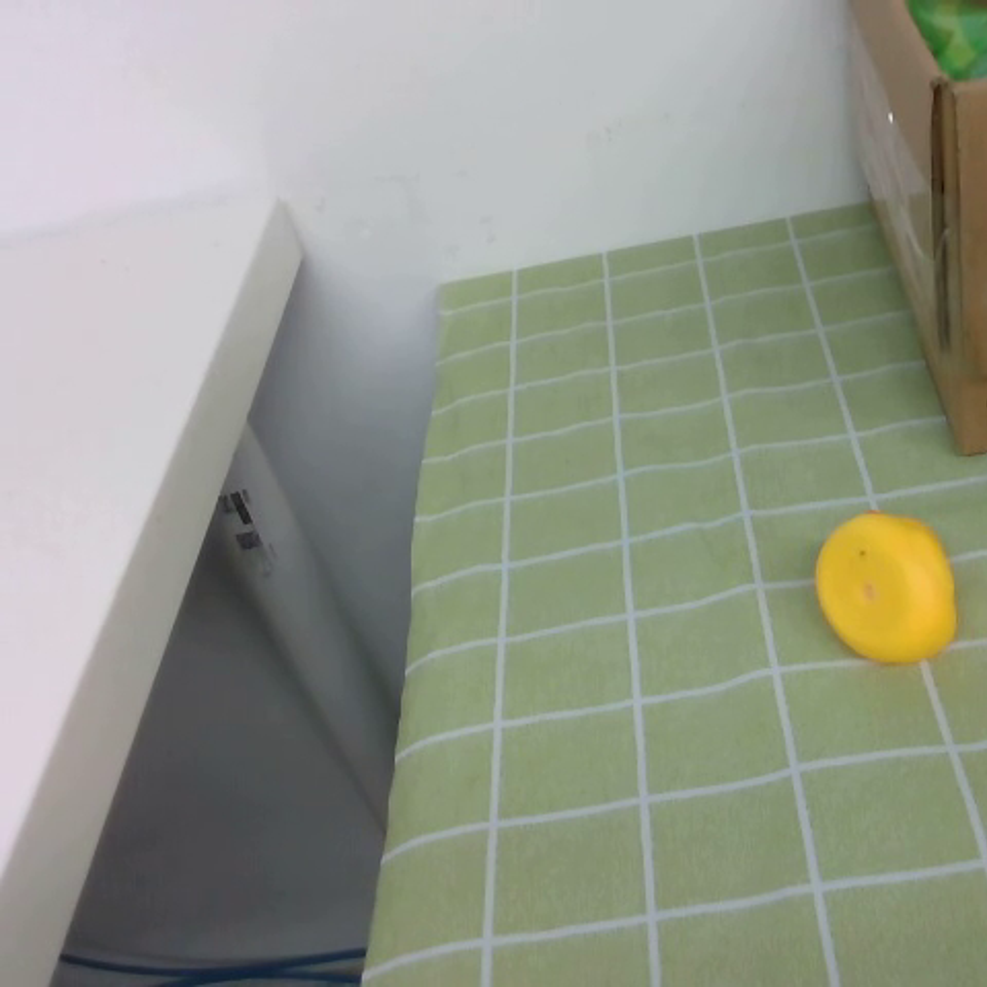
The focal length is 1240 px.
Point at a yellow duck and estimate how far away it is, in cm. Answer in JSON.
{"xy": [887, 589], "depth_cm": 41.0}
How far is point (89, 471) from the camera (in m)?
0.502
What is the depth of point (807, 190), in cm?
67.7
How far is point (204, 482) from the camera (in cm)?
52.1
